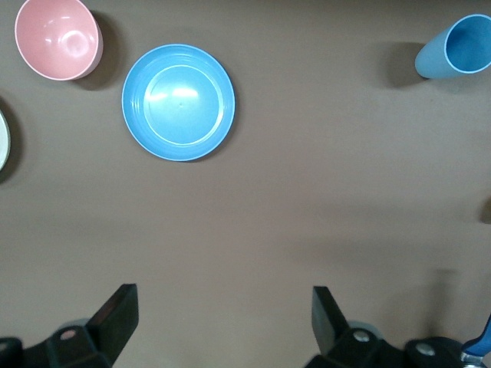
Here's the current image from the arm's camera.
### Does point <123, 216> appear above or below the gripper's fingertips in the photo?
above

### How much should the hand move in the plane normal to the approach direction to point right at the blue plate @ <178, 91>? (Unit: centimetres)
left 10.8 centimetres, up 18.3 centimetres

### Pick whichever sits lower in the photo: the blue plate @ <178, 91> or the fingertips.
the fingertips

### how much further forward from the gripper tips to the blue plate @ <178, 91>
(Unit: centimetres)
38.7 centimetres

